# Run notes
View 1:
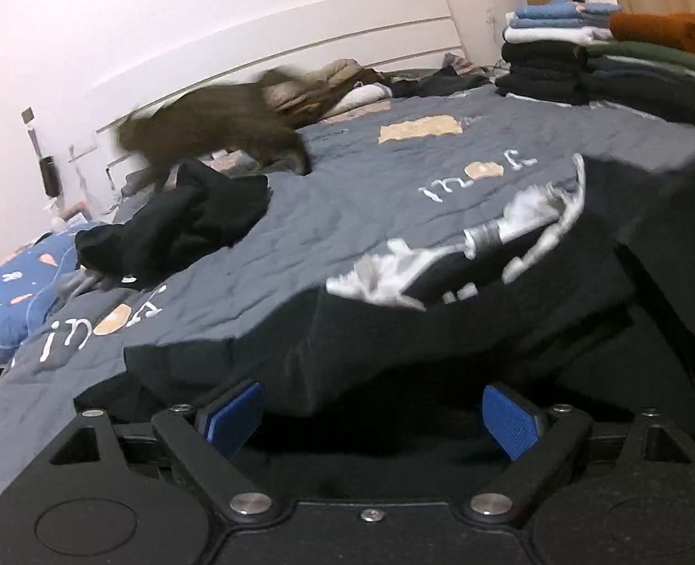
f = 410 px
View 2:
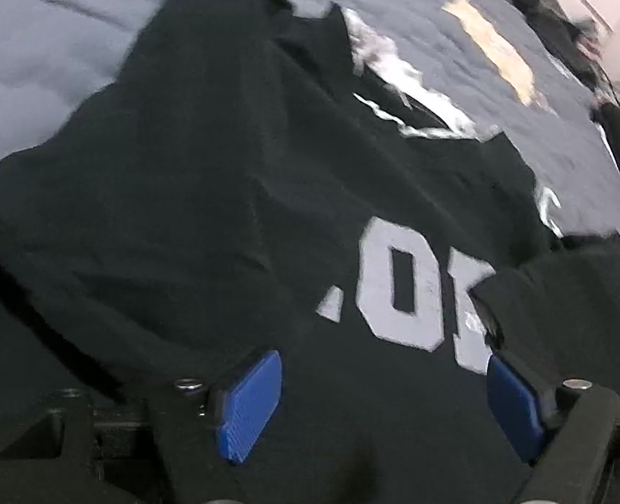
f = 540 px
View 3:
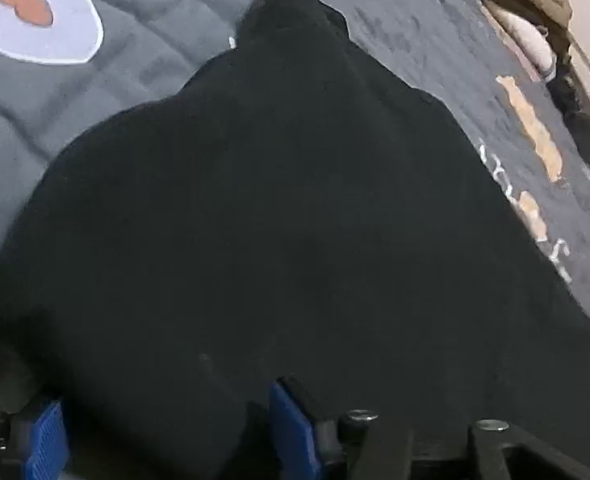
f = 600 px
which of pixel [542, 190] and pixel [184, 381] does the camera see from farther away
Pixel [542, 190].
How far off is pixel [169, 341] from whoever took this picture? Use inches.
Roughly 5.8 inches.
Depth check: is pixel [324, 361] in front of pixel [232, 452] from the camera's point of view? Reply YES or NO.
NO.
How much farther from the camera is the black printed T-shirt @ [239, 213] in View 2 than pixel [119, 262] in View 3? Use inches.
2.6 inches.
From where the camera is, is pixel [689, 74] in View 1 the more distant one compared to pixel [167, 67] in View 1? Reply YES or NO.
NO.
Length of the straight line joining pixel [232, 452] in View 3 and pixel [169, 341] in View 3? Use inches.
Roughly 1.3 inches.
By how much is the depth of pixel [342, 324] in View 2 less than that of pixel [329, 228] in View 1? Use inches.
11.3 inches.
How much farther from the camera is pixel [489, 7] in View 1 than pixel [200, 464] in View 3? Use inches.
63.3 inches.
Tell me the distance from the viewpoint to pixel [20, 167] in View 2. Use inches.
Roughly 6.3 inches.
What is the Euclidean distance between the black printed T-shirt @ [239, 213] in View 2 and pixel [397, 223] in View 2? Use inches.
Roughly 4.7 inches.
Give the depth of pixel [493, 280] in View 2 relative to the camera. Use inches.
Roughly 12.5 inches.
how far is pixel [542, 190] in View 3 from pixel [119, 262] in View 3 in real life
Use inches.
Roughly 27.8 inches.
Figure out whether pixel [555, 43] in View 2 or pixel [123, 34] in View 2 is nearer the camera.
Pixel [123, 34] in View 2.
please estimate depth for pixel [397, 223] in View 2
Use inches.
Roughly 12.0 inches.
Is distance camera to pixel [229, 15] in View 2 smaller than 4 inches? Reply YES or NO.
NO.
